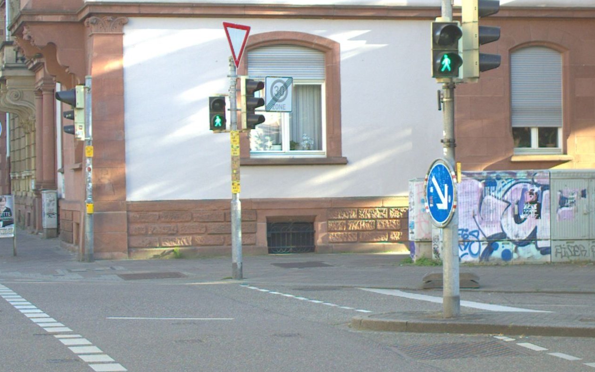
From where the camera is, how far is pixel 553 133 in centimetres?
3612

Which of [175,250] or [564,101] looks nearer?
[175,250]

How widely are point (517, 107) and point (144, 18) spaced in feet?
25.3

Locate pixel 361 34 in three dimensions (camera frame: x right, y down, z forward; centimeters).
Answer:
(127, -298, 3181)

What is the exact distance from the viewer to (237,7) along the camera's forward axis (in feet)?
102

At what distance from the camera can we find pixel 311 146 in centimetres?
3220

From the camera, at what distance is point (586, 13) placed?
3256cm

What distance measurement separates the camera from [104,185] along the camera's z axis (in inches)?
1192

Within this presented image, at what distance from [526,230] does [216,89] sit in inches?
272

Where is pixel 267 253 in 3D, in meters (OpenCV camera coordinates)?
(-0.59, 1.30, 31.23)

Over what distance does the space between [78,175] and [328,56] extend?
291 inches

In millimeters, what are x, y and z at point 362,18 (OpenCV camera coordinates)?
(1284, -3284, 31814)

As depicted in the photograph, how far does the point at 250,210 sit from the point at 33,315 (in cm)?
823

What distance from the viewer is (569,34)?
32.7m

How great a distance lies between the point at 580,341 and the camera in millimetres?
14682

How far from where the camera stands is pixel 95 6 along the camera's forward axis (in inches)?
1266

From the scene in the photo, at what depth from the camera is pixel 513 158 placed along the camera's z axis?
106ft

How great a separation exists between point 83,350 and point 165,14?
56.9ft

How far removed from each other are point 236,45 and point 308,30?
147cm
